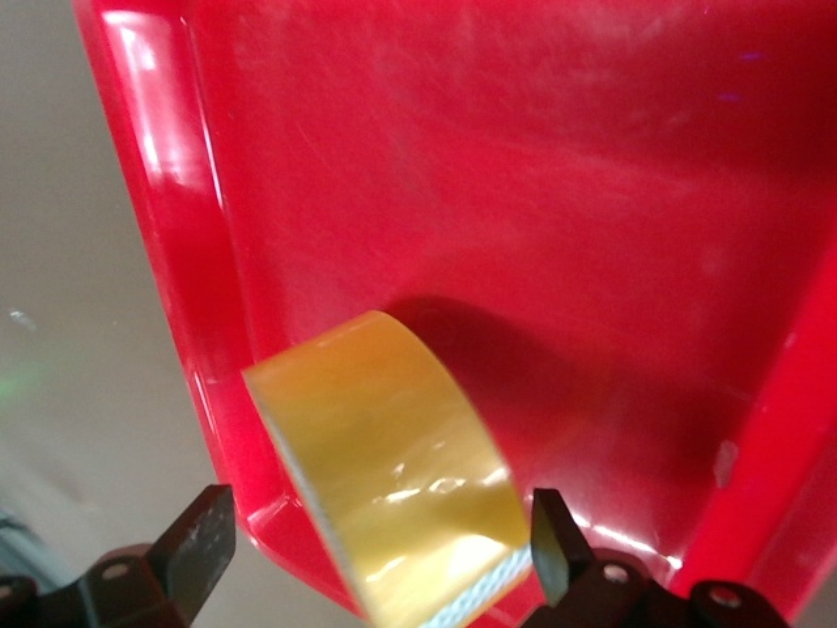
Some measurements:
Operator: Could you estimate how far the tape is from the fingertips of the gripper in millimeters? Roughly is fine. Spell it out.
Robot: twenty-nine millimetres
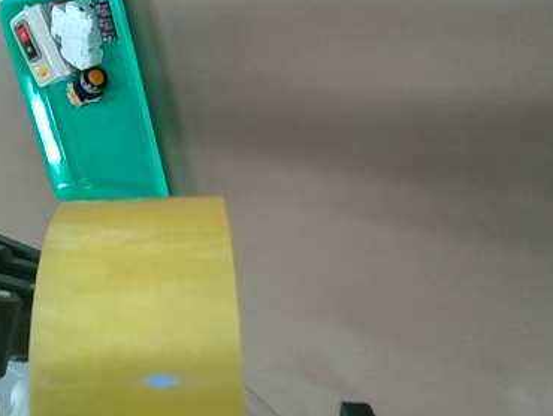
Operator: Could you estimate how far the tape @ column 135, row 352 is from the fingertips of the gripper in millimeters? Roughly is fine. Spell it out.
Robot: thirty-two millimetres
